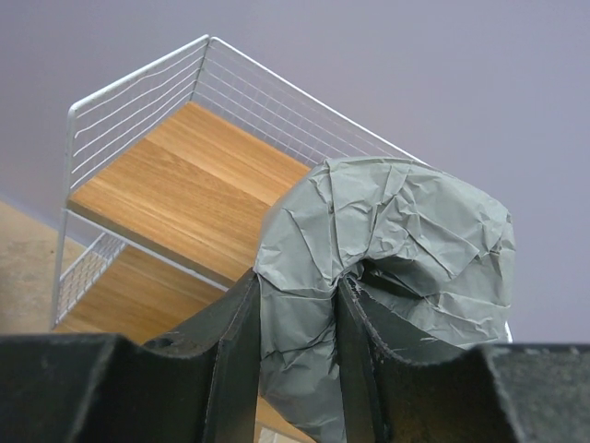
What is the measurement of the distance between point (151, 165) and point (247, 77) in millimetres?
142

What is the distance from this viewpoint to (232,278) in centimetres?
25.0

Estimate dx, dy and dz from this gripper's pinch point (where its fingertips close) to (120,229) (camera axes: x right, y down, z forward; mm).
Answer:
(-119, -16, 88)

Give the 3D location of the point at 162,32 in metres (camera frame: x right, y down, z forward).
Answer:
(-0.160, -0.223, 0.411)

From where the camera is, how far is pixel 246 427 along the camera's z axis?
90 millimetres

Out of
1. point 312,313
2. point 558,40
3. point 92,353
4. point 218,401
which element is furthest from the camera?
point 558,40

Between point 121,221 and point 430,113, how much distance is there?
327 millimetres

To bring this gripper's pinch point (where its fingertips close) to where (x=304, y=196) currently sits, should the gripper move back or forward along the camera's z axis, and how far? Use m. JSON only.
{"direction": "back", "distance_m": 0.023}

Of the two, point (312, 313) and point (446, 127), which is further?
point (446, 127)

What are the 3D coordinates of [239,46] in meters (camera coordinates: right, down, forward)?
(-0.070, -0.199, 0.397)

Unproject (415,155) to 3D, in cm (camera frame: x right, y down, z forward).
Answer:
(13.2, -8.4, 42.5)

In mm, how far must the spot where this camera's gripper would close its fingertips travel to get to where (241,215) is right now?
156

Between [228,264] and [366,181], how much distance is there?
0.15 metres

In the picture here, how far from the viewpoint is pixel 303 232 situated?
0.403 feet

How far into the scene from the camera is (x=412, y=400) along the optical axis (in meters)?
0.05

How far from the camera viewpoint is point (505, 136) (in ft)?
1.28

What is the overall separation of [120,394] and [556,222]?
513 mm

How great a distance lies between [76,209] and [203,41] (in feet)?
0.65

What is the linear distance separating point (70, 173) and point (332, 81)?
0.28 m

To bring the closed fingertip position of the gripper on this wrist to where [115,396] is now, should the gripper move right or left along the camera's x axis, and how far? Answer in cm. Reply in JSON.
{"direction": "left", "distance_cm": 1.7}

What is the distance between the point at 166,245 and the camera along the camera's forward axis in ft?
0.79

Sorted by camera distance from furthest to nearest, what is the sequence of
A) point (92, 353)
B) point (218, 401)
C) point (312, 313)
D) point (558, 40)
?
point (558, 40) → point (312, 313) → point (218, 401) → point (92, 353)

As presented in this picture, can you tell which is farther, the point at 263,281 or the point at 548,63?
the point at 548,63

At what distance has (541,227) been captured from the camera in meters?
0.44

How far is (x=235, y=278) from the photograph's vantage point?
0.25m

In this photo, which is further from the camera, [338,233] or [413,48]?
[413,48]

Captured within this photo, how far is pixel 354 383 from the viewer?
3.35 inches
